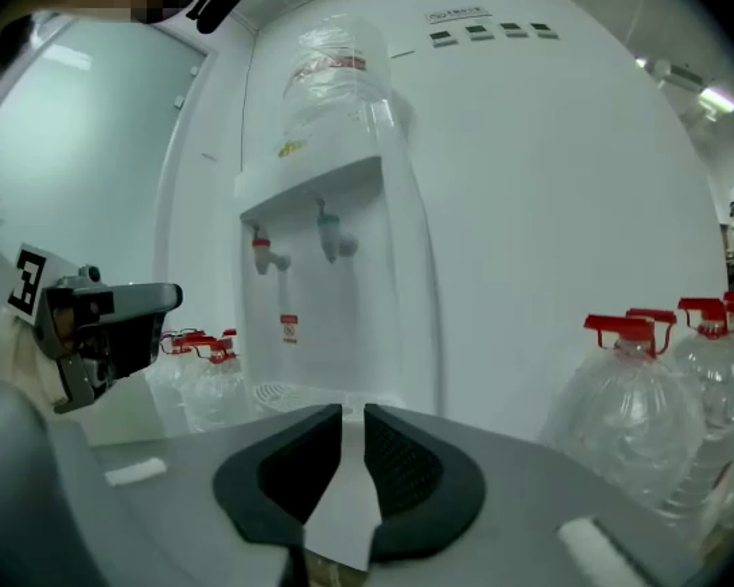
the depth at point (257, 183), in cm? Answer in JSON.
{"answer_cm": 28.6}
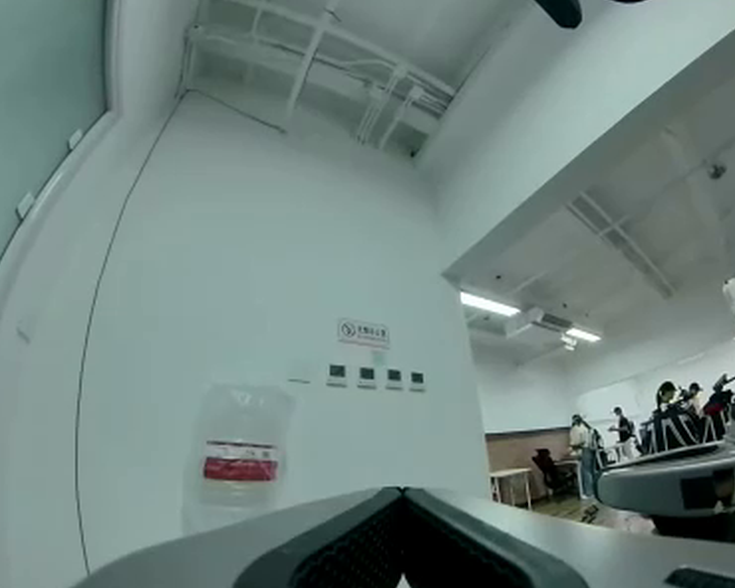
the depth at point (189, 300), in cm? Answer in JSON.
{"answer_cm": 112.9}
